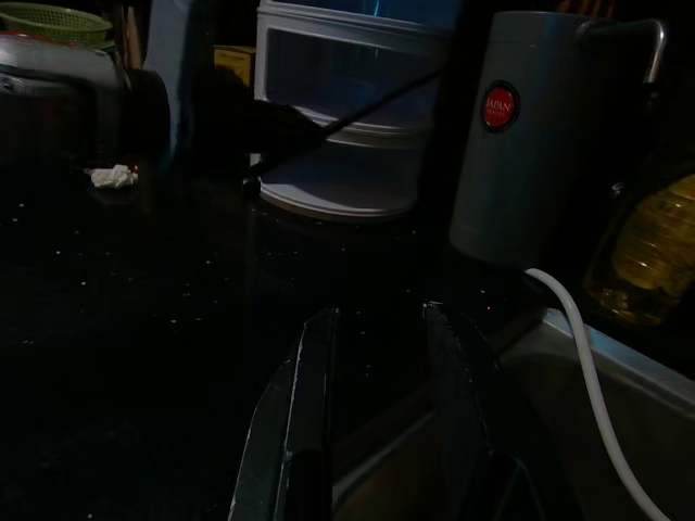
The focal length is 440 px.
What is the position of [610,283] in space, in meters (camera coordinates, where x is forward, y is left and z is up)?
(0.415, -0.254, -0.033)

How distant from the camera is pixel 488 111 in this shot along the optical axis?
15.94 inches

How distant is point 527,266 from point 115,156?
37.5 centimetres

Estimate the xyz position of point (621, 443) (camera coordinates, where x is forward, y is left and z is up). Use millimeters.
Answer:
(366, -233, -164)

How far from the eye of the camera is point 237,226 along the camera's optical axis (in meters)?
0.443

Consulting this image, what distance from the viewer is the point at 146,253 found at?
370mm

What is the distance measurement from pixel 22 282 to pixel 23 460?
0.520 feet

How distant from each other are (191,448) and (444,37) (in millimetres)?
420

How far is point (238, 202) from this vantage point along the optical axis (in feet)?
1.624

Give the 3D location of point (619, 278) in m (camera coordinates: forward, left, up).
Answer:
(0.410, -0.258, -0.027)

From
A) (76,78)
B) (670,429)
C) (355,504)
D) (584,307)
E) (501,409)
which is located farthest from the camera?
(584,307)

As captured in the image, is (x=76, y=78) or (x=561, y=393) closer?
(x=76, y=78)

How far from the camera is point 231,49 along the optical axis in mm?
666

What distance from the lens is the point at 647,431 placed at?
35.6 cm

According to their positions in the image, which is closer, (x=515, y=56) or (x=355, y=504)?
(x=355, y=504)

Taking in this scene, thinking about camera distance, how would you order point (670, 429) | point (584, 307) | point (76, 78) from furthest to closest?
1. point (584, 307)
2. point (670, 429)
3. point (76, 78)

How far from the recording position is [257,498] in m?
0.060

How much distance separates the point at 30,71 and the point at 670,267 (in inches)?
18.58

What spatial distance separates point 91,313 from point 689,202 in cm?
47.2

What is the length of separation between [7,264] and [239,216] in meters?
0.203

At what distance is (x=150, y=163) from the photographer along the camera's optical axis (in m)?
0.247

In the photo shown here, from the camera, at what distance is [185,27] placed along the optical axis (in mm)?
220

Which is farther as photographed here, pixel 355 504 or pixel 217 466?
pixel 355 504
